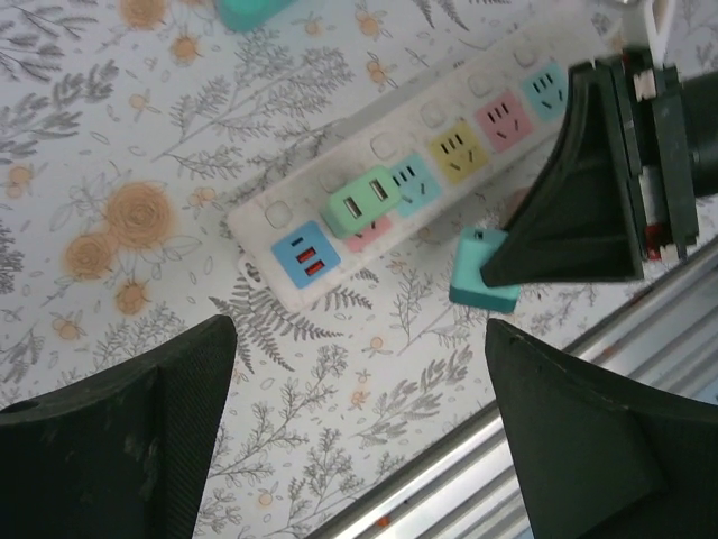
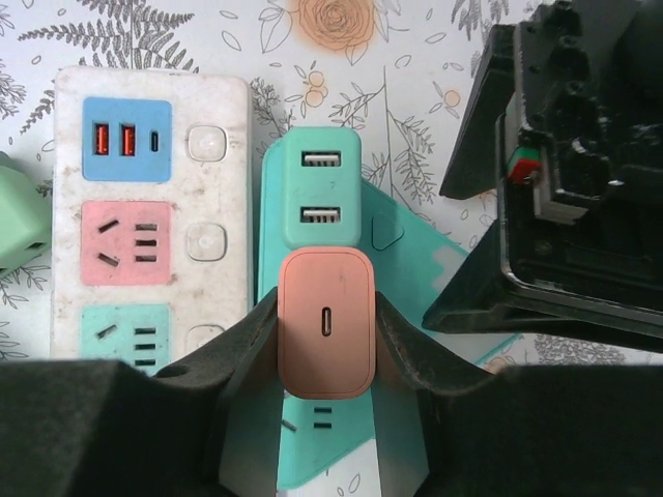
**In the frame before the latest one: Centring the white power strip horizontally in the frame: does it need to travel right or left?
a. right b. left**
b. left

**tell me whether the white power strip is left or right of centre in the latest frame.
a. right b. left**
b. left

